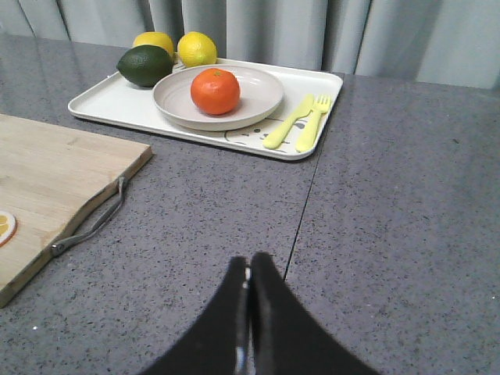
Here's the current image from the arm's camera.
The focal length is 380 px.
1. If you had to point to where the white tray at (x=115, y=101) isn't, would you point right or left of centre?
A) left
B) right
B)
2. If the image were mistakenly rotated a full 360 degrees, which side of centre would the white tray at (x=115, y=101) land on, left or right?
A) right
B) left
B)
